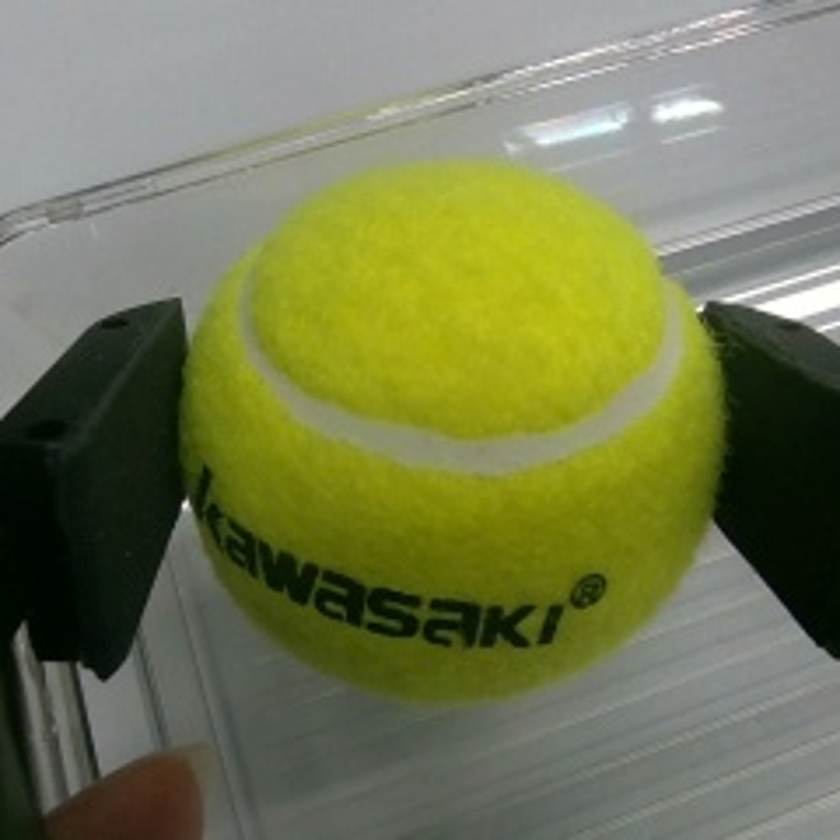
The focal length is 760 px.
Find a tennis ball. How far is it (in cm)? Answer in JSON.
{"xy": [449, 404], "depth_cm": 8.0}
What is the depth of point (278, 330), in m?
0.089
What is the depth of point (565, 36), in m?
0.194
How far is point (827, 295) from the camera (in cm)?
17.8
